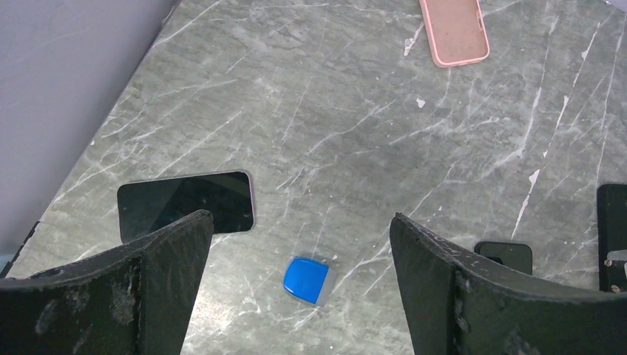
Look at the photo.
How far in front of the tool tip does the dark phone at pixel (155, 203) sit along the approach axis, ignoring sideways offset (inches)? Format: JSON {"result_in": 4.9}
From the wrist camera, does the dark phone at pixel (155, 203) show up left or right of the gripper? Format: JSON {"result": "left"}
